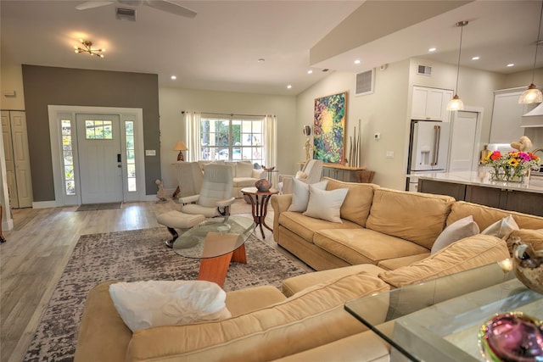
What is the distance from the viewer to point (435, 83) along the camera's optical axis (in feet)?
17.7

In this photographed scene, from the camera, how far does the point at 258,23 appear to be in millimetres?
4508

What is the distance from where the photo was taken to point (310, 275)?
1.98m

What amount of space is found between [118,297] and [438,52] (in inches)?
221

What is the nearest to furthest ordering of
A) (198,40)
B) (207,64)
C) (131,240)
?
(131,240) → (198,40) → (207,64)

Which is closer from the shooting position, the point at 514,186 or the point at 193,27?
the point at 514,186

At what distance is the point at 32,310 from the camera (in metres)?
2.32

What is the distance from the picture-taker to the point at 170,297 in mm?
997

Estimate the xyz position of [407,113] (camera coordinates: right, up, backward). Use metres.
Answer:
(2.44, 1.21, -5.20)

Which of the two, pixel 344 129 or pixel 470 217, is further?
pixel 344 129

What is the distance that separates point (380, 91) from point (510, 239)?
15.2ft

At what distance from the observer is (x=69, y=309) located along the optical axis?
2.33 m

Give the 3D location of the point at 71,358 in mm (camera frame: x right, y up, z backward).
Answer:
(-1224, -1086, -1781)

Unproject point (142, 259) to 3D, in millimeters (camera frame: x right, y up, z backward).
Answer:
(-1474, -899, -3312)

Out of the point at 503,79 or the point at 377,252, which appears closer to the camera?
the point at 377,252

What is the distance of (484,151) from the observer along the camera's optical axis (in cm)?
614

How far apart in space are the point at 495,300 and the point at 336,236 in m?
1.66

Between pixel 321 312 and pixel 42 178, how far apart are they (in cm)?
695

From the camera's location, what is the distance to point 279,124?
348 inches

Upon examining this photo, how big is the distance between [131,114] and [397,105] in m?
5.48

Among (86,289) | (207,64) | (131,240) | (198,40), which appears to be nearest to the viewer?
(86,289)

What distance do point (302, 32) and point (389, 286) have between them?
15.7ft

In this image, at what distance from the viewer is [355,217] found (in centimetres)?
325
